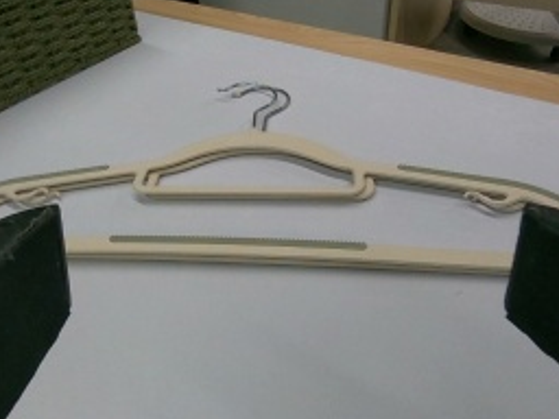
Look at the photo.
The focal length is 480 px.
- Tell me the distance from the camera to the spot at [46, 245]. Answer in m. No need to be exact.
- Its depth is about 0.08 metres.
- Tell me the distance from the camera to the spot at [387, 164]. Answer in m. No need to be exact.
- Its depth is about 0.33 metres.
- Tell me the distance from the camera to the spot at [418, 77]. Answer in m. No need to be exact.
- Its depth is about 0.42 metres.
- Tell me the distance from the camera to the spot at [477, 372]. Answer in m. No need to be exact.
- Its depth is about 0.22 metres.
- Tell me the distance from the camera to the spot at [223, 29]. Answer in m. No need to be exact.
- Its depth is about 0.53 metres.
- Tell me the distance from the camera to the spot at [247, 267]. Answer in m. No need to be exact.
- Its depth is about 0.27 metres.
